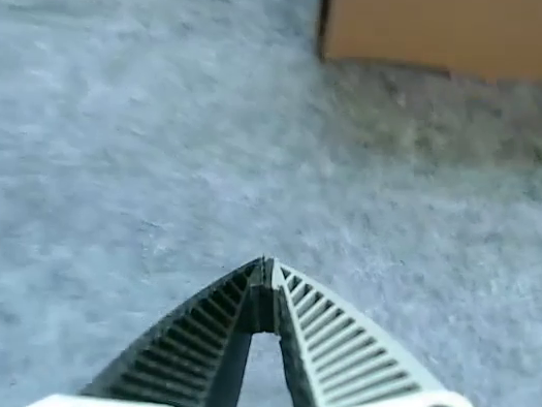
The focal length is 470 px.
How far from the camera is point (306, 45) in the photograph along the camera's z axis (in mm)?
173

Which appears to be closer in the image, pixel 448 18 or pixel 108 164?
pixel 448 18

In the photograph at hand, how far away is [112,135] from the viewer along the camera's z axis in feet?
0.547

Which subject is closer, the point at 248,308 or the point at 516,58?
the point at 248,308

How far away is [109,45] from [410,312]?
14.3cm

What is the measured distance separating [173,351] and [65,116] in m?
0.112

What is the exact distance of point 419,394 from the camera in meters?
0.078

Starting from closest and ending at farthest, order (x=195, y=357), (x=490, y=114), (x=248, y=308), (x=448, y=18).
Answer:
(x=195, y=357) → (x=248, y=308) → (x=448, y=18) → (x=490, y=114)

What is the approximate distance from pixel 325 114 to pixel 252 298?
0.077m

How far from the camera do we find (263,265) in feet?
0.412

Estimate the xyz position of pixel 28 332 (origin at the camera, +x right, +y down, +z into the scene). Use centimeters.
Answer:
(-7.7, 4.1, 15.1)

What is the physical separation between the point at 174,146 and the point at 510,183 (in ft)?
0.380

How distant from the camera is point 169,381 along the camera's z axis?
0.086 meters

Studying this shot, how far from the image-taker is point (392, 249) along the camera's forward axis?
15.2 cm

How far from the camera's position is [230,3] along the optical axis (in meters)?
0.179

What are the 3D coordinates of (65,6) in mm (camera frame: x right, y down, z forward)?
(-79, -76, 183)

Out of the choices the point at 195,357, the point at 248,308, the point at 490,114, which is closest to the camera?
the point at 195,357

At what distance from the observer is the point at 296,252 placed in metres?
0.153

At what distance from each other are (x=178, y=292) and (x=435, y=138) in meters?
0.102

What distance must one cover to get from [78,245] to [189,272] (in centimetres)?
3.8

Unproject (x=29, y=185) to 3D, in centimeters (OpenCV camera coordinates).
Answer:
(-8.3, -0.6, 16.4)

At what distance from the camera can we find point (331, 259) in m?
0.152
